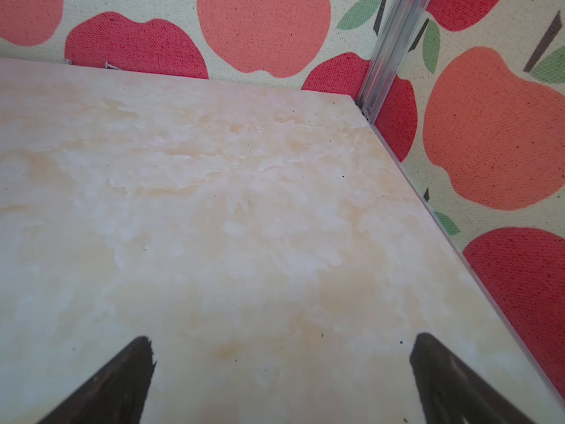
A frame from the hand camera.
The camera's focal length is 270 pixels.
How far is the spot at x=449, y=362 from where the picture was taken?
Approx. 8.1 cm.

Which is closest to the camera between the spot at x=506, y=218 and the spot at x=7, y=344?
The spot at x=7, y=344.

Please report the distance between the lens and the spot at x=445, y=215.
Approx. 36.8 cm.

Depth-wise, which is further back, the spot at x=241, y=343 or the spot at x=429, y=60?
The spot at x=429, y=60.

